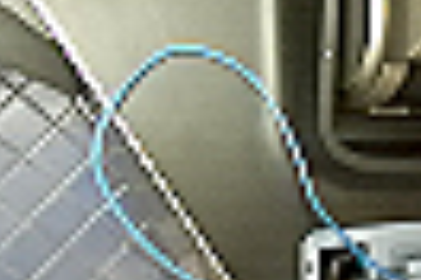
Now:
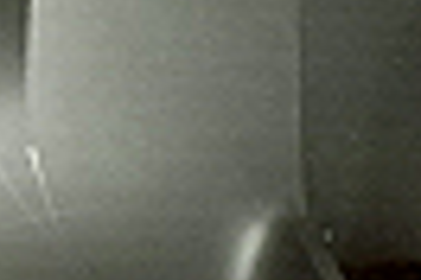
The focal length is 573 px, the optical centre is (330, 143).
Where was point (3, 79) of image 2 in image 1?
out of view
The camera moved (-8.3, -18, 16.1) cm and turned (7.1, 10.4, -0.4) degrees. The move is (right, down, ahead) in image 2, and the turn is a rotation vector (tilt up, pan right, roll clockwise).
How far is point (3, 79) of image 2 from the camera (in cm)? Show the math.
In image 1: out of view, so can't triangulate
Depth by eye ~ 21.4 cm
